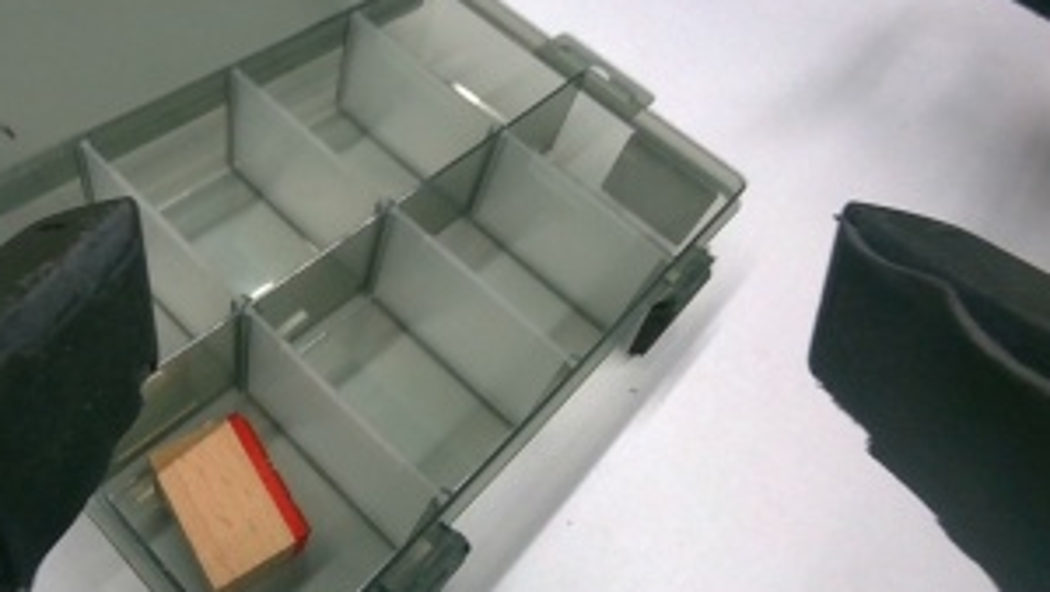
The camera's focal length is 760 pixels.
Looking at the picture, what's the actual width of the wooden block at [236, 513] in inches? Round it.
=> 1 in
